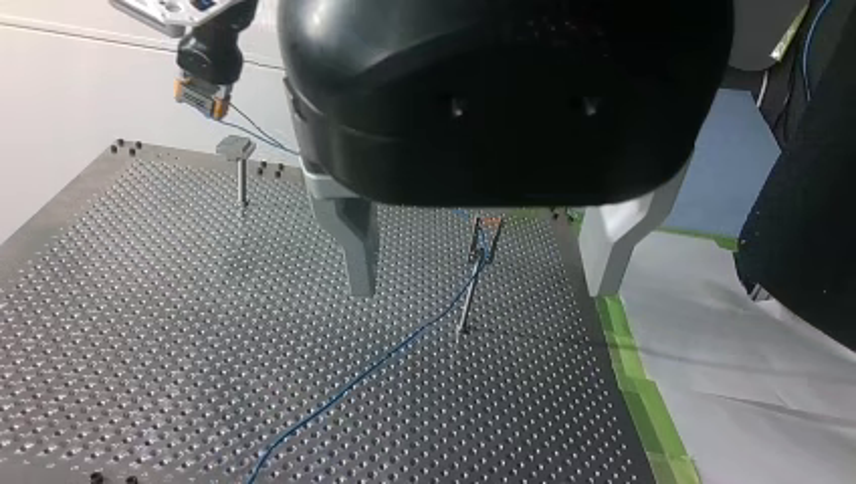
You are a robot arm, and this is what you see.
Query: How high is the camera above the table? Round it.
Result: 49 cm
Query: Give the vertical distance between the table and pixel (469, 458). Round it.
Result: 0 cm
